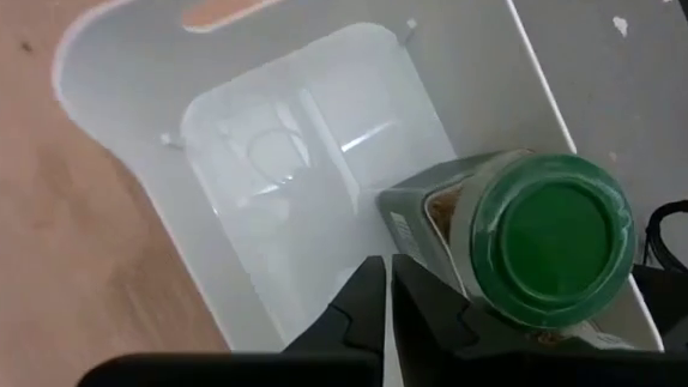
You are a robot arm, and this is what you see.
[request] From this vantage point, how far off is the point at [550, 122]? In millimetres, please. Format: JSON
[reply] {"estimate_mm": 129}
[request] Would the point at [504, 173] be farther from the viewpoint than the point at [505, 101]? Format: JSON
[reply] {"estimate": false}
[request] From this vantage point, how far off is the point at [255, 200]? In millimetres, please. Format: JSON
[reply] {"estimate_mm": 196}
[request] Guess how far the point at [67, 134] is from the lens. In millimetres, please. Format: JSON
[reply] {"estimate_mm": 189}
[request] Quick one: depth of the point at [49, 217]? In millimetres, please. Format: JSON
[reply] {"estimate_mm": 188}
[request] How far from the point at [186, 11] is the point at [255, 200]? In millimetres, please. Format: JSON
[reply] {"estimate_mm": 89}
[request] What's the length of the vector from the point at [67, 134] to the point at [49, 217]? In millimetres, please. Format: JSON
[reply] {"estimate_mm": 41}
